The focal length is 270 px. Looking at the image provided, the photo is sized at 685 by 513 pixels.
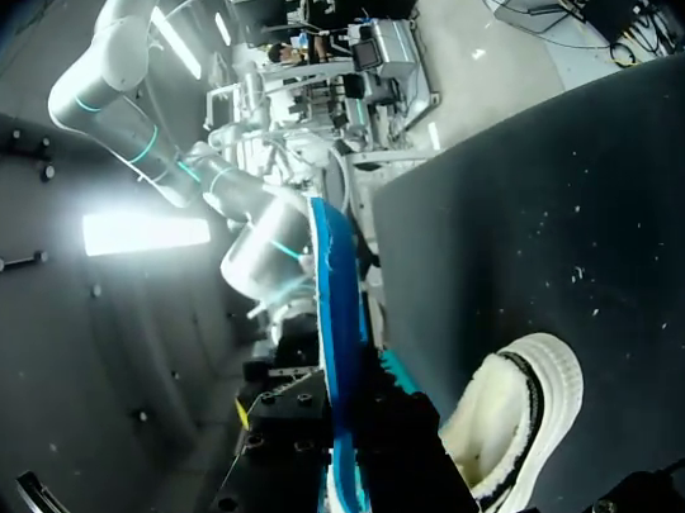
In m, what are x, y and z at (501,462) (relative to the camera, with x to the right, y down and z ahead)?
(0.099, 0.125, 0.106)

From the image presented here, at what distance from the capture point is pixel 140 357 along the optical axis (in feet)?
7.20

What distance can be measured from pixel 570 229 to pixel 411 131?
6.939ft

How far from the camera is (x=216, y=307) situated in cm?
430.3

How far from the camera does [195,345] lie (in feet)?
11.22

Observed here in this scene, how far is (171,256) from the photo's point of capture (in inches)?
125.11

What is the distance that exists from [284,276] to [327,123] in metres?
3.60

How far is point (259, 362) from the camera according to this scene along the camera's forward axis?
24.4 centimetres

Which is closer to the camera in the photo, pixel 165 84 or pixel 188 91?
pixel 165 84

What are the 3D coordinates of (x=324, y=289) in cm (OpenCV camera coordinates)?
(-0.6, 1.1, 8.7)

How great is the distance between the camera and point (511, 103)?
82.9 cm

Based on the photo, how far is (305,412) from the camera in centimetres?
7.3

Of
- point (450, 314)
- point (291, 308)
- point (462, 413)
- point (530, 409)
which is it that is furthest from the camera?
point (291, 308)

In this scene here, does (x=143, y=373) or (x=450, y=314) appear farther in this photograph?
(x=143, y=373)

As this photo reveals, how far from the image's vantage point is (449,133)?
1.42m

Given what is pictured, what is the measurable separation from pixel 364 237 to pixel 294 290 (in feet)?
2.90

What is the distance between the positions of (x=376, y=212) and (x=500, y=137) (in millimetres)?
465

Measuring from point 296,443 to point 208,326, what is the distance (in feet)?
14.96

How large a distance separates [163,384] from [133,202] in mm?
2178

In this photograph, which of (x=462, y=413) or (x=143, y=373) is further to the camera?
(x=143, y=373)

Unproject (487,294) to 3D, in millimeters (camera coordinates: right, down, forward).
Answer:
(135, 33, 222)

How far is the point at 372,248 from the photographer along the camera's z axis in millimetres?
1297

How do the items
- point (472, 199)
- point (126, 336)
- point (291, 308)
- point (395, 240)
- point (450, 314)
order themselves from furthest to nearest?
point (126, 336) → point (395, 240) → point (291, 308) → point (450, 314) → point (472, 199)
